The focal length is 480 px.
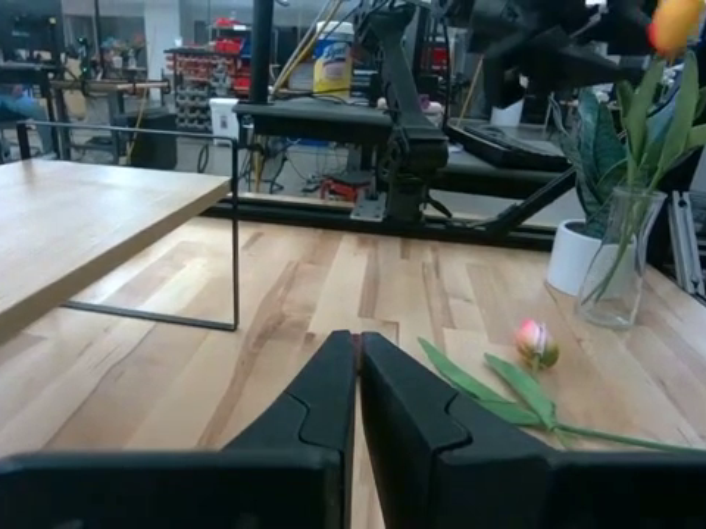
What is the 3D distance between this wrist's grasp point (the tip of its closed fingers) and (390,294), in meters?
0.465

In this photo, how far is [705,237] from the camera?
86.5 cm

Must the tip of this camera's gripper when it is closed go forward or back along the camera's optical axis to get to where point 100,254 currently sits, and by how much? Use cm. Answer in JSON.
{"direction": "forward", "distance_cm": 12.6}

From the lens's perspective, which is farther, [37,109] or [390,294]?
[37,109]

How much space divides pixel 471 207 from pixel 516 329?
42.1cm

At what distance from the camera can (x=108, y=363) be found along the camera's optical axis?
0.397m

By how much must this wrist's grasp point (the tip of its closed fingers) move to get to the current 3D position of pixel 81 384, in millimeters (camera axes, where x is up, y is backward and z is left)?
(-77, -258, 222)

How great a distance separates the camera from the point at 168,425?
13.25 inches

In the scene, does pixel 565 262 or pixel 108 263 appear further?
pixel 565 262

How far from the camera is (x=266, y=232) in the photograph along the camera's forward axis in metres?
0.722

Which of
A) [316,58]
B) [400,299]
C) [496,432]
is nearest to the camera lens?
[496,432]

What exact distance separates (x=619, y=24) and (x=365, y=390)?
508 mm

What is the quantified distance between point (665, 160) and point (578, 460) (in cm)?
57.8

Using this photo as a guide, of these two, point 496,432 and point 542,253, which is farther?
point 542,253

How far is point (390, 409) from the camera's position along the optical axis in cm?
7.7

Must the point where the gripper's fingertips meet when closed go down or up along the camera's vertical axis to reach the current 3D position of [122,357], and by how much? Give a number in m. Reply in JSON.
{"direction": "down", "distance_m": 0.063}

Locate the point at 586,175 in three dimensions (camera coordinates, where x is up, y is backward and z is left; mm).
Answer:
(115, -637, -299)

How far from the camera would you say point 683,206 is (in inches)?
27.66

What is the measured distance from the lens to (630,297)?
57.1 centimetres

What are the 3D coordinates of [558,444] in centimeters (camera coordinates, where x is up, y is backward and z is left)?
(-13.5, -36.8, -15.3)

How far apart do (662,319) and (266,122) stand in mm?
860

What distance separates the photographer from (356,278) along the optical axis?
0.606 m

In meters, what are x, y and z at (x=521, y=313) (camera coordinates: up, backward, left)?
(-0.057, -0.567, -0.193)

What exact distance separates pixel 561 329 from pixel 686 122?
0.238m

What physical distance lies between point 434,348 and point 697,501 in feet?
1.444

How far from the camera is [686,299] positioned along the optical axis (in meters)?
0.647

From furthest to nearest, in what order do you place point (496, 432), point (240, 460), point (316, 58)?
point (316, 58) > point (496, 432) > point (240, 460)
